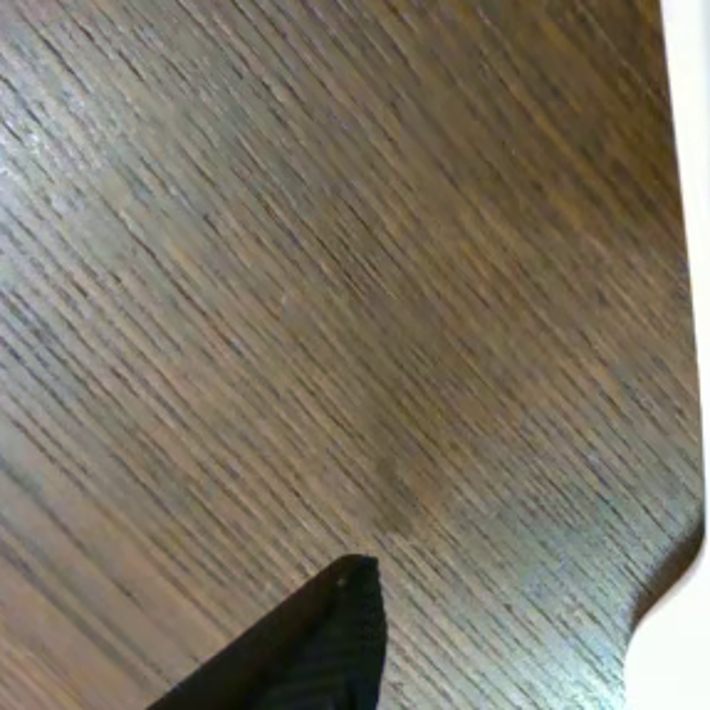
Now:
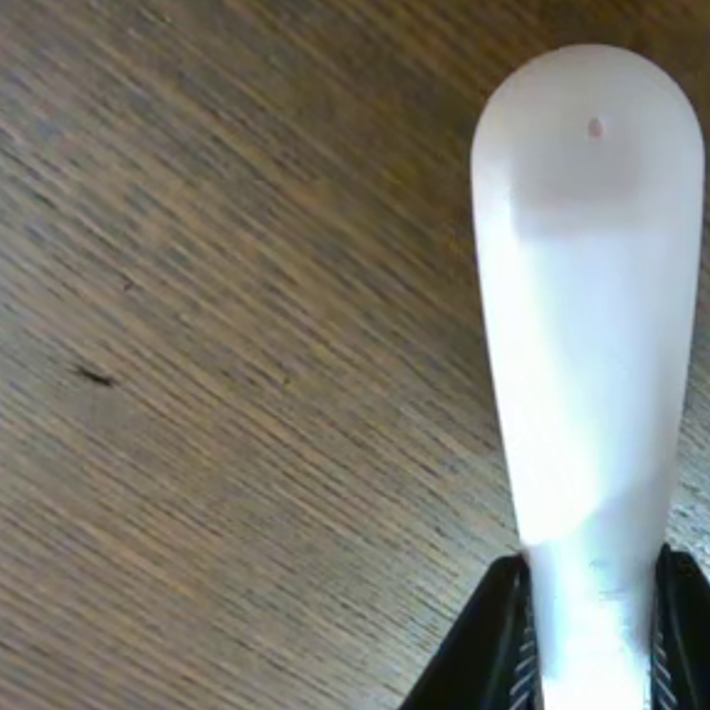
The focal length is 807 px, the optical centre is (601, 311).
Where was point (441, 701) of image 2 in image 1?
on the gripper
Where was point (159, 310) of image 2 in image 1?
out of view
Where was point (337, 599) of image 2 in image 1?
[263, 201]
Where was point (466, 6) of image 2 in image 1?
out of view
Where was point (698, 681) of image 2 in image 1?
on the gripper
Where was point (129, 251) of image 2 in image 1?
out of view
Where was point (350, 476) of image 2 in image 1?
[300, 8]
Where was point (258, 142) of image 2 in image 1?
out of view
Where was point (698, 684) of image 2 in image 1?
on the gripper
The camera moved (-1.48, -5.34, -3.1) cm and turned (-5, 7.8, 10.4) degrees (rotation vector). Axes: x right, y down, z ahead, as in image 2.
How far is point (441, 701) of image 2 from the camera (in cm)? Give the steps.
Match in image 1: it moves with the camera, so can't triangulate
Estimated depth: about 6.1 cm
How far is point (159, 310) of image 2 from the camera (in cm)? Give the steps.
Match in image 1: out of view, so can't triangulate
Estimated depth: about 9.6 cm
